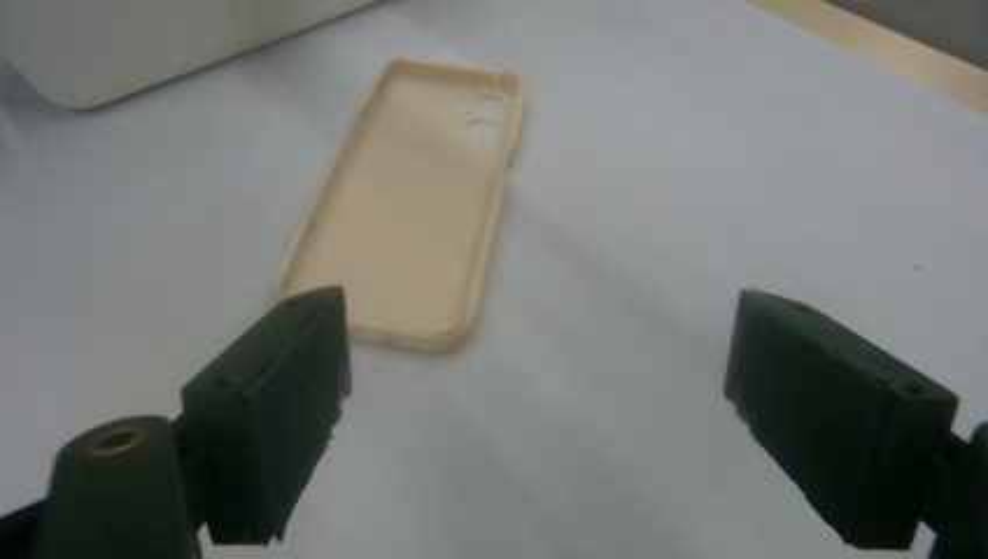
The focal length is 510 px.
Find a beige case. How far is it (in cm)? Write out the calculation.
Location: (399, 227)
Edges: (323, 181), (496, 219)
Size in the image = sqrt((496 - 323)^2 + (219 - 181)^2) = 177 px
Actual size: about 8.5 cm
Distance = focal length * actual size / size in the image = 510 * 8.5 / 177 = 24.5 cm
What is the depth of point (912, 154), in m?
0.27
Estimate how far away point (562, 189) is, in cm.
24.6
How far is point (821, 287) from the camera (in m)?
0.22
